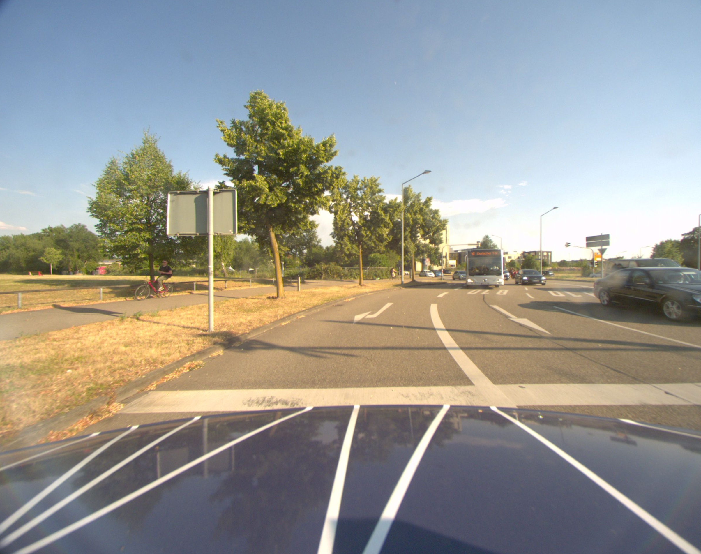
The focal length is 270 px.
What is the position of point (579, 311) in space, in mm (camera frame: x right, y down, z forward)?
(7971, 1200, 9028)

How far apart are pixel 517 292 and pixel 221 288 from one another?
2003 cm

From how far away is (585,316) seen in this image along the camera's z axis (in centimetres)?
823

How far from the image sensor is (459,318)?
327 inches

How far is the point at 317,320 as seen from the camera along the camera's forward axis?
28.6 feet

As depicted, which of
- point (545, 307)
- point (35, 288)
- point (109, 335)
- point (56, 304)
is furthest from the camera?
point (35, 288)

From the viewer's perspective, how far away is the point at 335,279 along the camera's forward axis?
110ft

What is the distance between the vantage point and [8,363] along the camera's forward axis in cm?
469

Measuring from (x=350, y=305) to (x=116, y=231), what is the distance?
463 inches

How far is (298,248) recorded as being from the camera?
23.8 metres

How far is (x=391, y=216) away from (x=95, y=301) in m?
17.3

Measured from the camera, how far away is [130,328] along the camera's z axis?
24.6ft

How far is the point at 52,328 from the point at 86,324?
2.13 feet

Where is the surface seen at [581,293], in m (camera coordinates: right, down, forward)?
(13.38, 0.93, 14.98)

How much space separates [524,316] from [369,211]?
16.6m

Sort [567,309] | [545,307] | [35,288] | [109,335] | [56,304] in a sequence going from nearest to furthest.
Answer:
[109,335], [567,309], [545,307], [56,304], [35,288]

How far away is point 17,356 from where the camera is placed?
5.04 metres

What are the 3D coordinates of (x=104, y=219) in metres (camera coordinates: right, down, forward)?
(-12.22, -2.86, 13.50)

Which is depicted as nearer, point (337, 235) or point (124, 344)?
point (124, 344)

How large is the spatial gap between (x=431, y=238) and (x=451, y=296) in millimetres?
17720

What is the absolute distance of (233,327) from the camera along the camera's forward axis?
724 centimetres

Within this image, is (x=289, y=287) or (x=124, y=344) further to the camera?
(x=289, y=287)

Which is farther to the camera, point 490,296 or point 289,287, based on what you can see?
point 289,287
